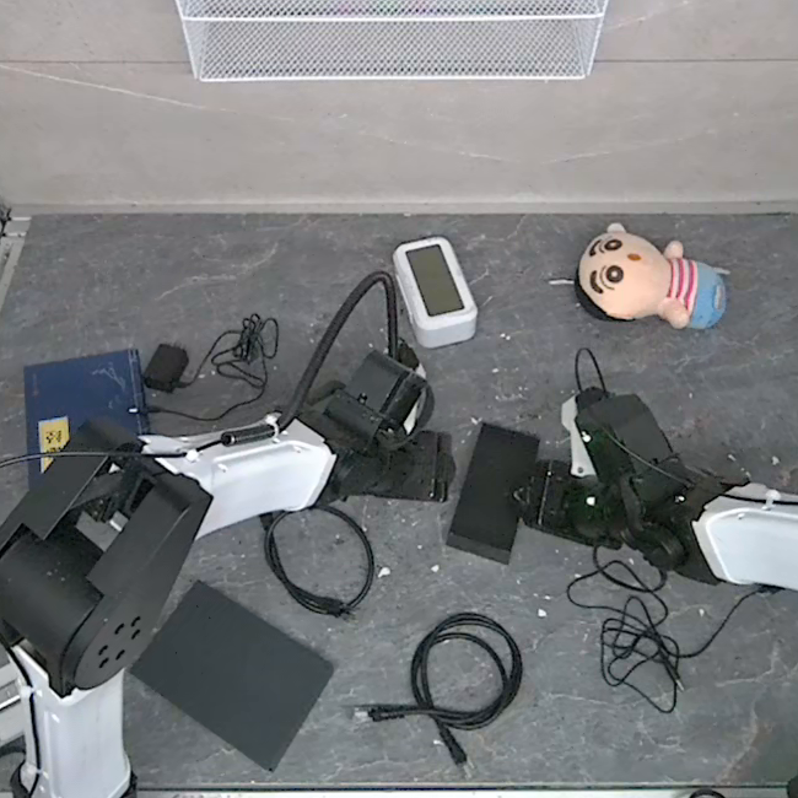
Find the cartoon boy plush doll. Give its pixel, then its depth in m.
(620, 275), 1.057 m
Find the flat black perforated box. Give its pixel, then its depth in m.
(240, 674), 0.843 m
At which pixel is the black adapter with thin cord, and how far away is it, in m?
(244, 355), 1.073 m
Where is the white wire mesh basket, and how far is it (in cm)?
(246, 10), 90.4 cm
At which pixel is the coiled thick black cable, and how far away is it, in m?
(467, 624), 0.872 m
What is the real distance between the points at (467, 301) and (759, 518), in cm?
50.3
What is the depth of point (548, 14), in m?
0.904
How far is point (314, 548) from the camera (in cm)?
92.6
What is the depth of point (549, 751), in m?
0.805
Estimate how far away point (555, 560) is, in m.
0.915
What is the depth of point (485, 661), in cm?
84.8
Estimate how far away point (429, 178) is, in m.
1.227
